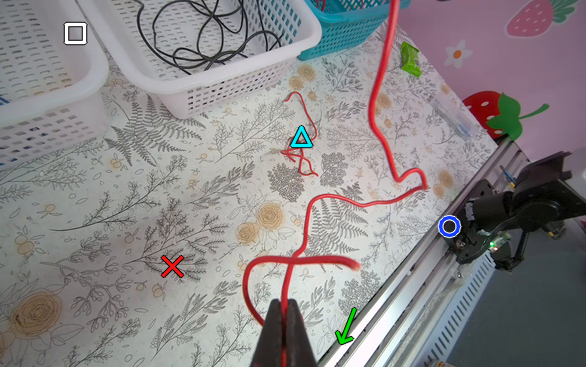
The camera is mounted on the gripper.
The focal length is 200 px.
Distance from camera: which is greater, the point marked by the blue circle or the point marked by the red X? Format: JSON {"answer": "point marked by the blue circle"}
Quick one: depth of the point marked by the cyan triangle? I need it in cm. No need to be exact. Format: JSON {"answer_cm": 35}
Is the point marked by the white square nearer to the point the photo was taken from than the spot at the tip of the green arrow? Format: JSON {"answer": true}
